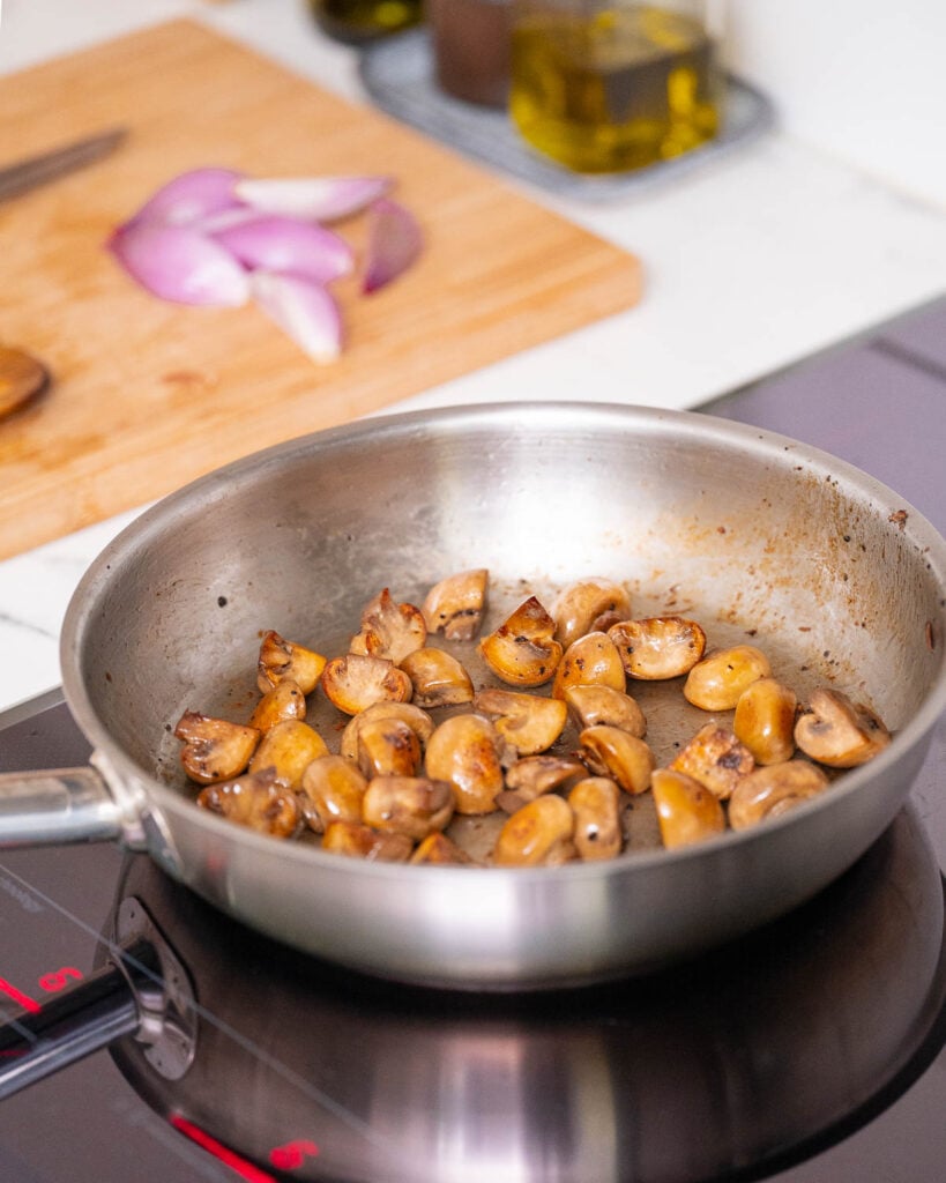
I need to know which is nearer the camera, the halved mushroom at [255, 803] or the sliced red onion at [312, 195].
halved mushroom
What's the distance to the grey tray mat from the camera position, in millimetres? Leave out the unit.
1112
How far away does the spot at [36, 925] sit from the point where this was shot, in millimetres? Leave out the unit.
753
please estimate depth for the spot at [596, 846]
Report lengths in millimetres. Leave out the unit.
724
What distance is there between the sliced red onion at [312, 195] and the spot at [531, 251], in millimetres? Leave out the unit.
99
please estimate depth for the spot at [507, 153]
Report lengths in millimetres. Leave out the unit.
1100
